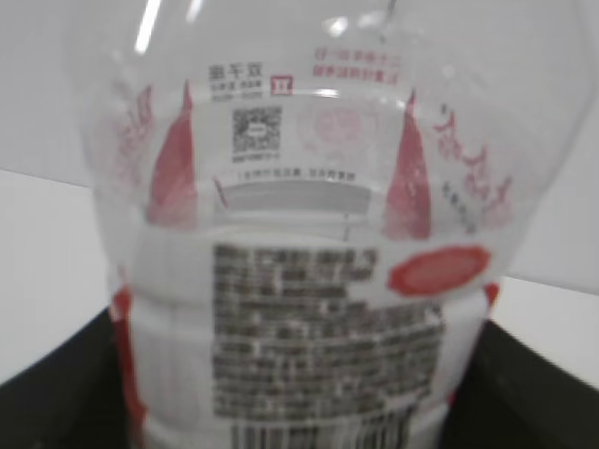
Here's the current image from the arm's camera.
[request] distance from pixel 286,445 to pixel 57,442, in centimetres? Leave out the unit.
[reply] 2.8
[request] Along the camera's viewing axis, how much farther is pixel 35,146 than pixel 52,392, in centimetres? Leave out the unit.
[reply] 40.2
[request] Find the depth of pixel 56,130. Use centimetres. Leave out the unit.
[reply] 46.2
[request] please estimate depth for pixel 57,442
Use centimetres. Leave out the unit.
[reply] 6.4
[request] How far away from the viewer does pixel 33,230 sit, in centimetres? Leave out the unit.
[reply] 41.8
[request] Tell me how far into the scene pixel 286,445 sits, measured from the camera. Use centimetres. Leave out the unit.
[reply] 7.1
